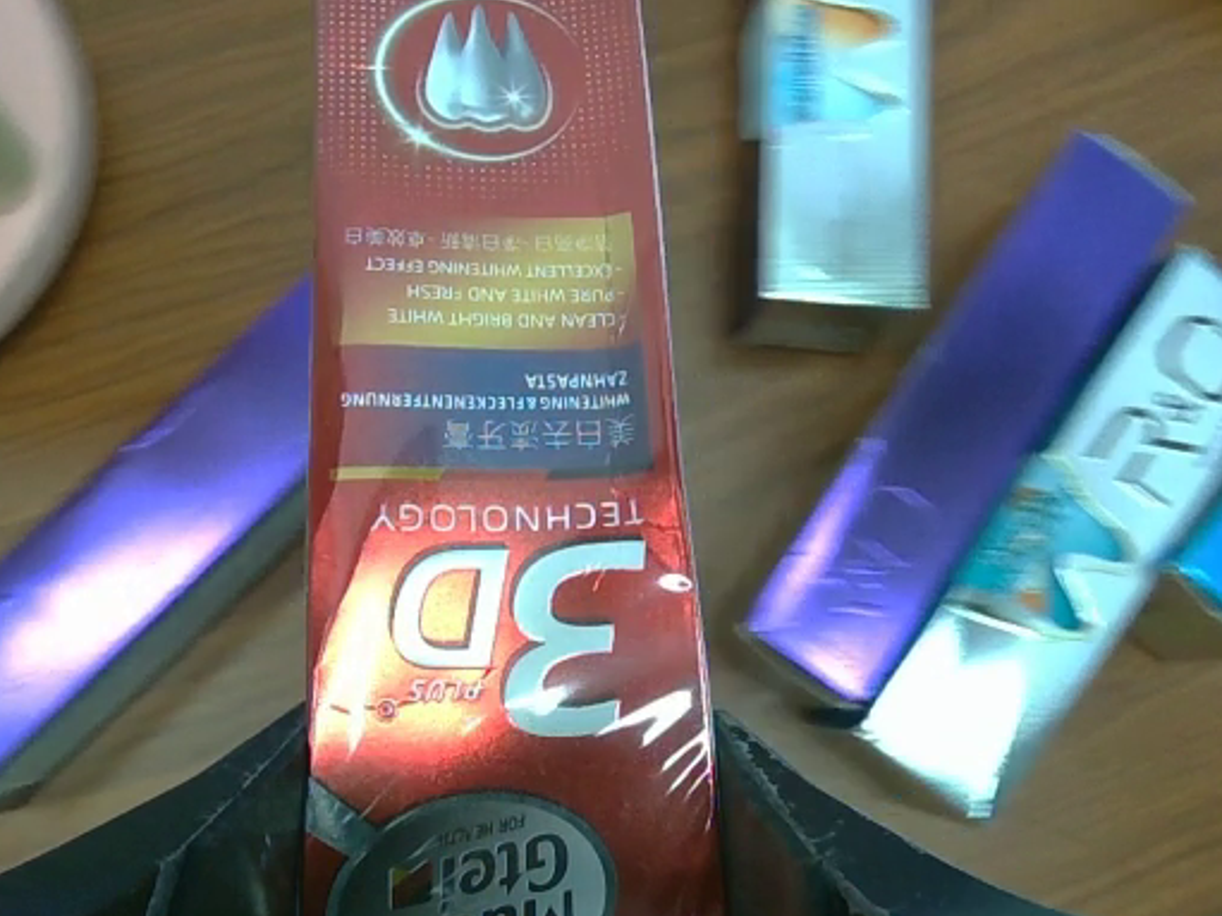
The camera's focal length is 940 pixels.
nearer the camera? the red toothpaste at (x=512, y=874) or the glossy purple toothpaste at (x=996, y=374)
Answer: Of the red toothpaste at (x=512, y=874) and the glossy purple toothpaste at (x=996, y=374), the one in front from the camera's view is the red toothpaste.
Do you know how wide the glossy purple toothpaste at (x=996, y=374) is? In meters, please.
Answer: A gripper closing on the glossy purple toothpaste at (x=996, y=374) needs an opening of about 0.041 m.
